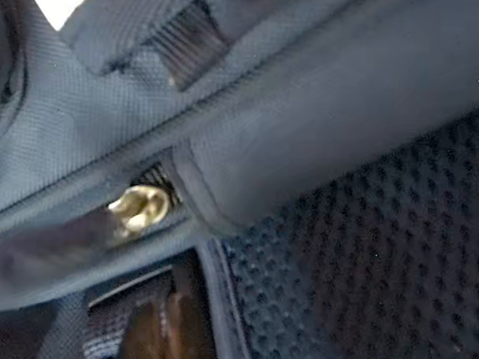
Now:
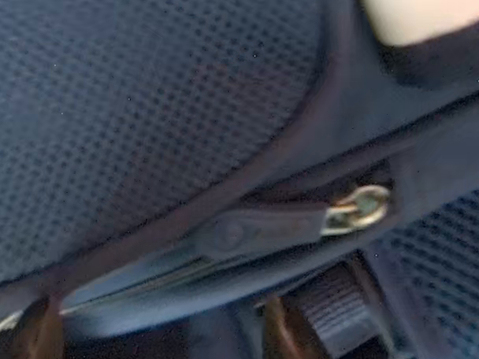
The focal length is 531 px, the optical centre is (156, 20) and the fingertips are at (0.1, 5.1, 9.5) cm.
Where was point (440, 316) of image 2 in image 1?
[257, 351]
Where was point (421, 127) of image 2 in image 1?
[182, 121]
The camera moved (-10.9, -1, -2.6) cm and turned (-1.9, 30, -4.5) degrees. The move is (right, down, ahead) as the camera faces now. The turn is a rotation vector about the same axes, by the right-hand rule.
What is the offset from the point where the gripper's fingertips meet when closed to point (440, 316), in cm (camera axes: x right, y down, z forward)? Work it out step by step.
In image 1: (257, 351)
Lens distortion: small
With the camera's turn undone = (257, 351) rotated by (1.9, -30, 4.5) degrees = (-56, 339)
Parallax in x = -56 - 440 = -496 px
Pixels from centre = -56 - 156 = -212 px
Depth = (focal length * move right - pixels from centre * move ahead) / parallax = (531 * (-10.9) - (-212) * (-2.6)) / (-496) = (-5787.9 - 551.2) / (-496) = -6339.1 / (-496) = 12.8 cm
Right of the camera: about 6.9 cm
Down from the camera: about 6.7 cm
Offset = (right, down, depth) - fingertips = (6.9, 6.7, 12.8) - (0.1, 5.1, 9.5) = (6.8, 1.6, 3.3) cm
Between the fingers? no
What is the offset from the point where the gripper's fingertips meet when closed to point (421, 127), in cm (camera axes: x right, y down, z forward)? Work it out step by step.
In image 1: (182, 121)
Lens distortion: small
With the camera's turn undone = (182, 121) rotated by (1.9, -30, 4.5) degrees = (-125, 104)
Parallax in x = -125 - 421 = -546 px
Pixels from centre = -125 - 156 = -281 px
Depth = (focal length * move right - pixels from centre * move ahead) / parallax = (531 * (-10.9) - (-281) * (-2.6)) / (-546) = (-5787.9 - 730.6) / (-546) = -6518.5 / (-546) = 11.9 cm
Right of the camera = (x - centre x) * depth / focal length = (421 - 156) * 11.9 / 531 = 5.9 cm
Down from the camera = (y - centre y) * depth / focal length = (127 - 20) * 11.9 / 531 = 2.4 cm
Offset = (right, down, depth) - fingertips = (5.9, 2.4, 11.9) - (0.1, 5.1, 9.5) = (5.8, -2.7, 2.4) cm
Between the fingers? no
